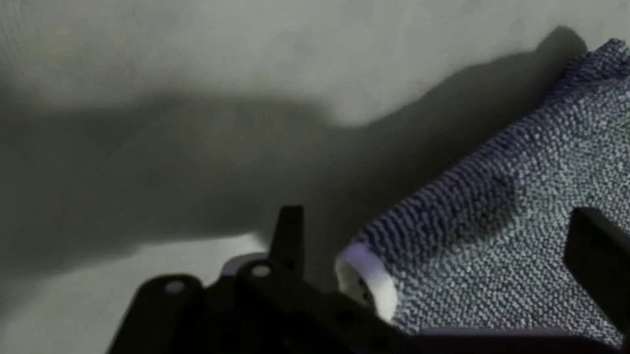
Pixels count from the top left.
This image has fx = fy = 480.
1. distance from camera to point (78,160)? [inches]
6.1 in.
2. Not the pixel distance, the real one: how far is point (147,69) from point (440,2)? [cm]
12.3 cm.
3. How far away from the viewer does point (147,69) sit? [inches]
6.3 in.
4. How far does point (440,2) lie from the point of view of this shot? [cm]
20.4 cm.
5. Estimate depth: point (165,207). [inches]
6.6 in.
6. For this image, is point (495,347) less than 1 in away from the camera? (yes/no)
No.
